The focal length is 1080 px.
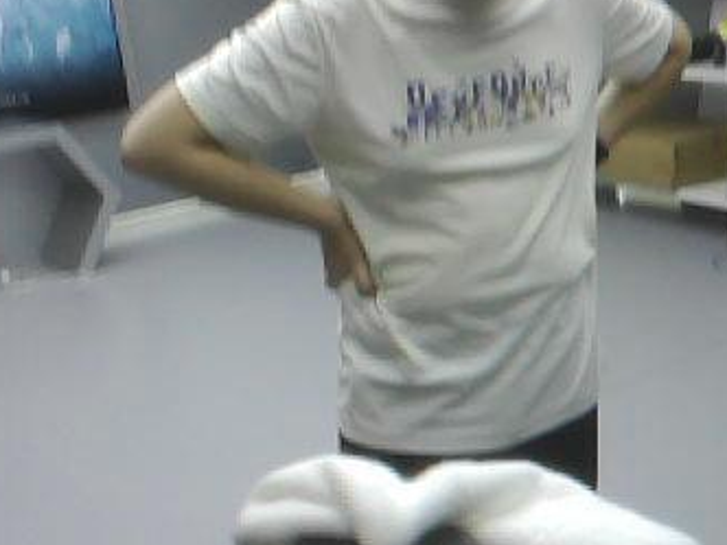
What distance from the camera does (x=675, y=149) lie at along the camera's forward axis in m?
4.27

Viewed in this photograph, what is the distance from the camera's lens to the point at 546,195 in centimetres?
114.8

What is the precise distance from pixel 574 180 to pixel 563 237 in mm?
63

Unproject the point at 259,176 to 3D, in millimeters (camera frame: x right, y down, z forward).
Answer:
(-105, -98, 1105)

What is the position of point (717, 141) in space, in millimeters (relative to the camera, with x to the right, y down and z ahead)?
(1401, -520, 4306)

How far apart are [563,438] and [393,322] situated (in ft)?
0.89

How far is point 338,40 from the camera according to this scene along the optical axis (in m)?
1.09

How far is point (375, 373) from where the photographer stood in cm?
112.9

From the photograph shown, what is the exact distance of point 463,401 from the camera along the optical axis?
44.62 inches

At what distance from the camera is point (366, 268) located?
1.12 meters

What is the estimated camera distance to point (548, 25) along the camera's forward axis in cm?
114.6

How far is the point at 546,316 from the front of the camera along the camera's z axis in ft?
3.83

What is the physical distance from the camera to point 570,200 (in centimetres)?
117.3

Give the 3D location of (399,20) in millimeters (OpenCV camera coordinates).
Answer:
(36, -250, 1087)
